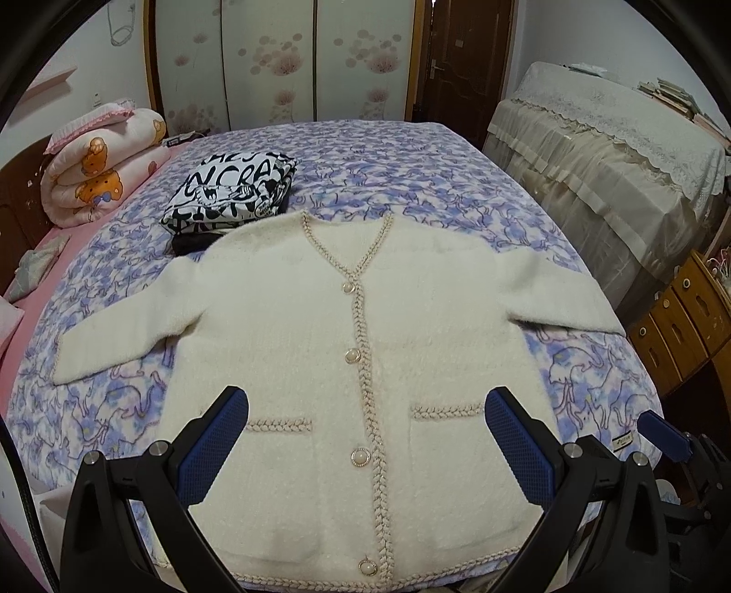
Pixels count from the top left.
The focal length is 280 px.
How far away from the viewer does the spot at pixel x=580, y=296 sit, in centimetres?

46.9 cm

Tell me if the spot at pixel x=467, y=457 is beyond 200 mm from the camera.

yes

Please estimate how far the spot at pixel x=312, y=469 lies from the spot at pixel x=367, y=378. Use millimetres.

134 mm

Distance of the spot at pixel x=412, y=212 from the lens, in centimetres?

63.5 cm

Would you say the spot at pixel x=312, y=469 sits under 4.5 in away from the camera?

no

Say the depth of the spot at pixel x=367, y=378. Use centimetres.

34.4 cm

